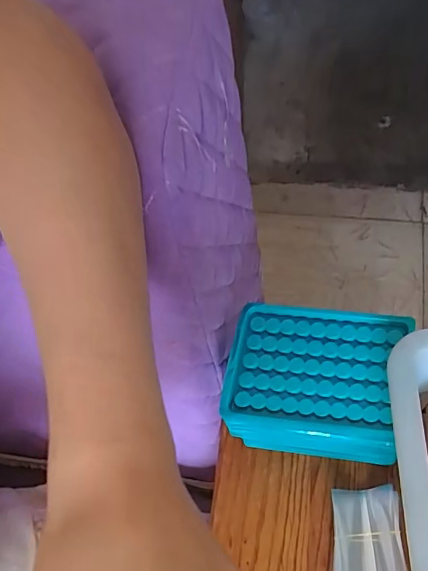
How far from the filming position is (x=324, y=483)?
0.37m

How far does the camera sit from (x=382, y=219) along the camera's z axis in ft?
4.05

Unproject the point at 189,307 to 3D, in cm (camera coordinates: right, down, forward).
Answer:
(-1.3, 1.8, 32.8)

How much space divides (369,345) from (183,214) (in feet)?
0.51

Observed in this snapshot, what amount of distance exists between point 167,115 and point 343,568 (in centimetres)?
31.8

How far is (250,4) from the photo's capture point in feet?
5.29

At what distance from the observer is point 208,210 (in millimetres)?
340

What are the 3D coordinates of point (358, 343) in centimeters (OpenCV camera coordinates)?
(10.7, 4.3, 33.6)

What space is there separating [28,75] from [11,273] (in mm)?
125

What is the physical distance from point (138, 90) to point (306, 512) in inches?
12.11

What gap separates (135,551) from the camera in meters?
0.14

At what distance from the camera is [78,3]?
1.128 feet

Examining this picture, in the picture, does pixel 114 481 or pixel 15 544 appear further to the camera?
pixel 15 544

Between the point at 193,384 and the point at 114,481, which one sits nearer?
the point at 114,481

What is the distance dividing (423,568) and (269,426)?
14.0 cm

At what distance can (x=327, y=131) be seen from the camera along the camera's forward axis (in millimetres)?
1501

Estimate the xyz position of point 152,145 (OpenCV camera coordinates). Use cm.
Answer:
(-2.7, -6.5, 27.9)

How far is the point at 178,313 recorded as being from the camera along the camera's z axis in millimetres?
322

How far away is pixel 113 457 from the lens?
0.16m

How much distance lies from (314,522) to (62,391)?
0.27m
